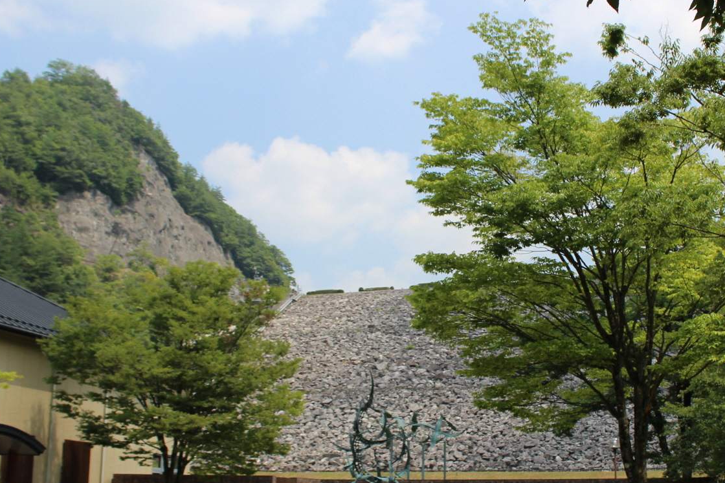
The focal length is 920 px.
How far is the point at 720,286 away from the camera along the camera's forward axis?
14894mm

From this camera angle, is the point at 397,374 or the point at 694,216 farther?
the point at 397,374

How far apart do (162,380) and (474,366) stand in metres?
15.1

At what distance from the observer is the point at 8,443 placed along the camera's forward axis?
28805 mm

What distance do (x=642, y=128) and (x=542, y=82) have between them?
12.8 ft

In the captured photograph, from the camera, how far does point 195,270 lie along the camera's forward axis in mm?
32104

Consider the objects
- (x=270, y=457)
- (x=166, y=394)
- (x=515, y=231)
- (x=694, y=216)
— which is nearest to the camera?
(x=694, y=216)

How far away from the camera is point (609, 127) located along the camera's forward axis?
15988mm

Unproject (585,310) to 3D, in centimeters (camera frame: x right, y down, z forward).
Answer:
(468, 145, 1898)

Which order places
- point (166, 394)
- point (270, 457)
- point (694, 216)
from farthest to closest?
point (270, 457)
point (166, 394)
point (694, 216)

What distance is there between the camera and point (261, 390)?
1242 inches

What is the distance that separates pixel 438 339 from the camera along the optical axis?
1792 centimetres

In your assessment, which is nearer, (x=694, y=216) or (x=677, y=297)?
(x=694, y=216)

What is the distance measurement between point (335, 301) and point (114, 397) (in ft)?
151

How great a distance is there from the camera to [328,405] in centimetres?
5362

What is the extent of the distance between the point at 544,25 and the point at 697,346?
21.4 ft

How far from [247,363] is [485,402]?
14920 millimetres

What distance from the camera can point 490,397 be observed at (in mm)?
17821

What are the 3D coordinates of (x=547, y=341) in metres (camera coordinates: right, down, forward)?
(3.43, 1.86, 16.81)

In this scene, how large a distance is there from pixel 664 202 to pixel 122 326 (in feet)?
72.2

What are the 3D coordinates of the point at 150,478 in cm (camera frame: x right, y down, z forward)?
(-789, 889, 3511)

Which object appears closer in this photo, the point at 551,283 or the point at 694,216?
the point at 694,216

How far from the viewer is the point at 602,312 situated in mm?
18224
